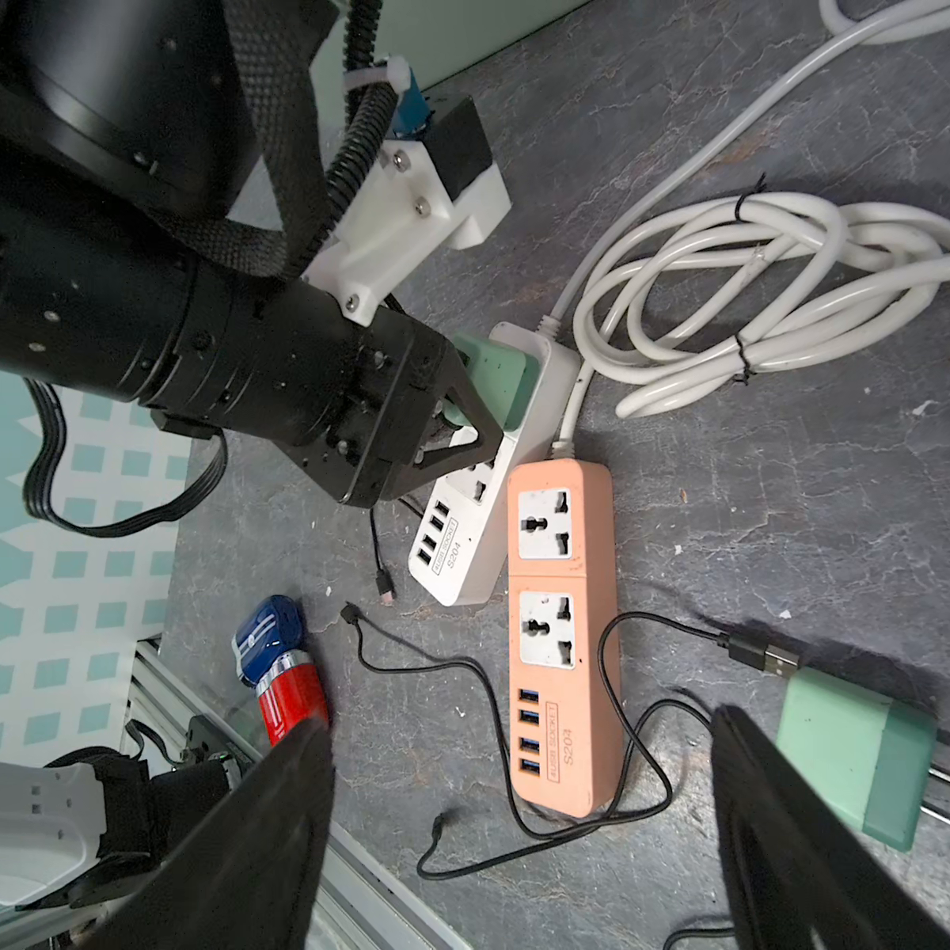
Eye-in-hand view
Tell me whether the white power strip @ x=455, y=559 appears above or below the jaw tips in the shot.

above

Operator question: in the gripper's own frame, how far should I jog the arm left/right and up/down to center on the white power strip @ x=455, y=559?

0.037 m left / 0.101 m down

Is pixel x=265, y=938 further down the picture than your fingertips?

yes

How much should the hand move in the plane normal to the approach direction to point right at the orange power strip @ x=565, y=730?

0.023 m right / 0.136 m down

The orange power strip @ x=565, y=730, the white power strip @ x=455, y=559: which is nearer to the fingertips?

orange power strip

